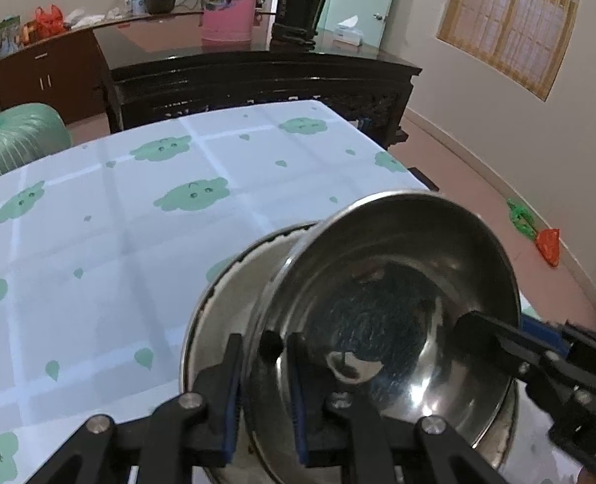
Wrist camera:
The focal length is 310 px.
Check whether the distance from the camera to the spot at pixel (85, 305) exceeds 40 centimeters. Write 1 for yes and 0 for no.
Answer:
0
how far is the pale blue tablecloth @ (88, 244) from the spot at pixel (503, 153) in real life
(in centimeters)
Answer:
I get 283.0 centimeters.
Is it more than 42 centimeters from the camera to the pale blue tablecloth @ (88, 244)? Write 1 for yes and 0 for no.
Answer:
0
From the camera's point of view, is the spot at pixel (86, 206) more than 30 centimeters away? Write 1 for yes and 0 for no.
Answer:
0
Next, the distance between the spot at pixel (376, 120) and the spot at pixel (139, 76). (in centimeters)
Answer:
approx 77.8 centimeters
